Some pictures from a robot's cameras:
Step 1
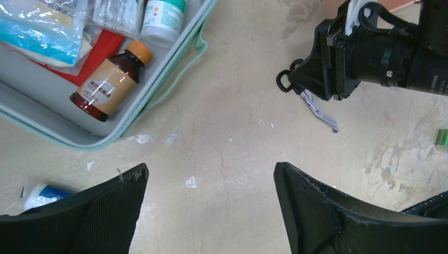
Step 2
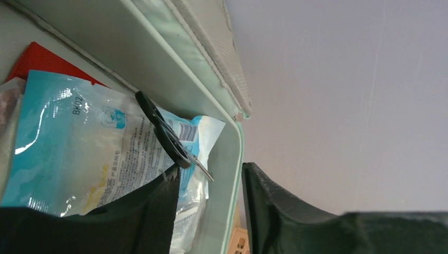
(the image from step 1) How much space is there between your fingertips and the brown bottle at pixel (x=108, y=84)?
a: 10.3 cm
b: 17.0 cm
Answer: b
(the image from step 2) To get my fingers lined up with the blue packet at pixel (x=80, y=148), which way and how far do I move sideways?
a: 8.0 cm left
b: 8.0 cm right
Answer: a
